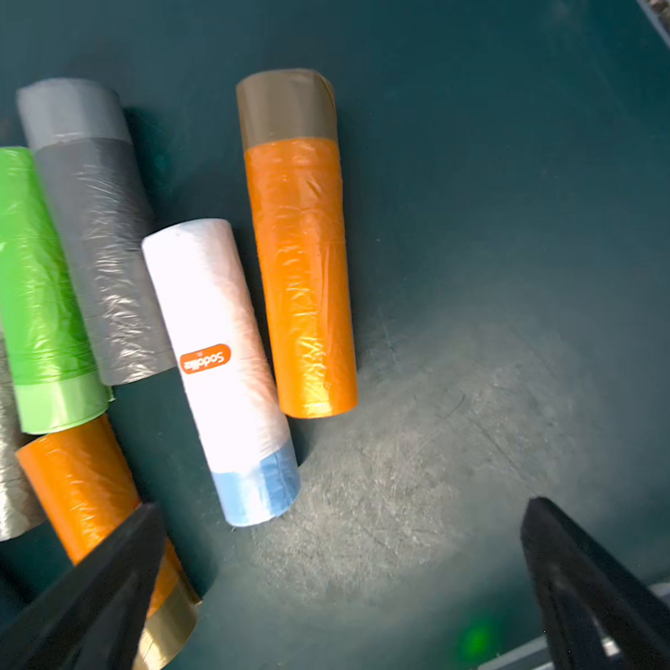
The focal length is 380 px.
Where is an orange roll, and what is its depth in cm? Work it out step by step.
Location: (284, 99)
Edges: (257, 248), (344, 238)
Size in pixels = sqrt((344 - 257)^2 + (248 - 238)^2) = 88 px
Real size: about 4.0 cm
Depth = focal length * real size / size in pixels = 380 * 4.0 / 88 = 17.3 cm
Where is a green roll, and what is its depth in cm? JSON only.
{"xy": [61, 394], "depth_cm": 21.2}
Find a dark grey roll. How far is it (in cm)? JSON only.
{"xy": [68, 110], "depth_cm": 18.2}
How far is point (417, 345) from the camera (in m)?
0.206
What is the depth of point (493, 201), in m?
0.189
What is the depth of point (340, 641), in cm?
24.5
